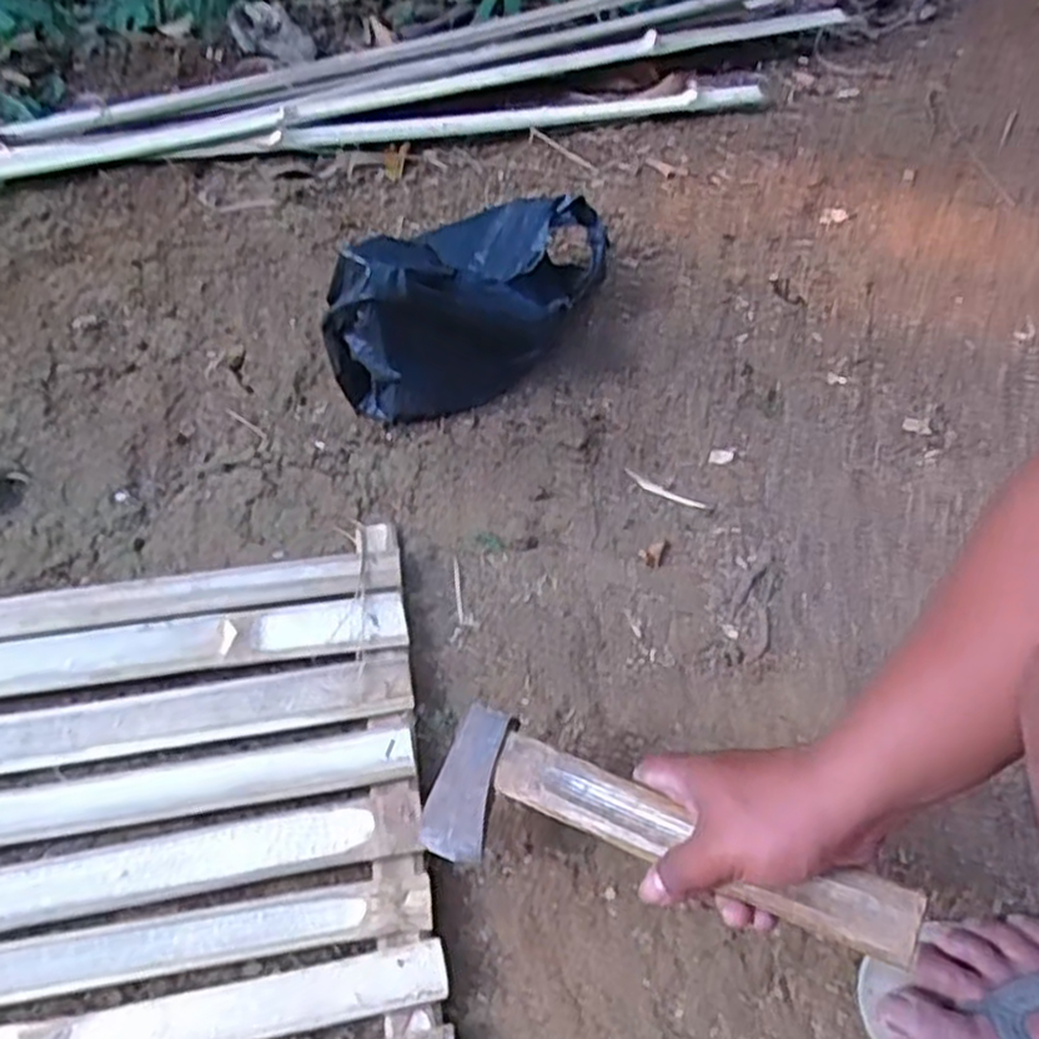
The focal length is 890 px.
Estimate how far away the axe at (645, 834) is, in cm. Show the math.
Edges: (439, 770), (907, 970)
Real span ≈ 27.8 cm
Apparent span = √((907 − 439)² + (970 − 770)²) = 509 px
Depth = focal length × real span ÷ apparent span = 890 × 27.8 ÷ 509 = 48.6 cm
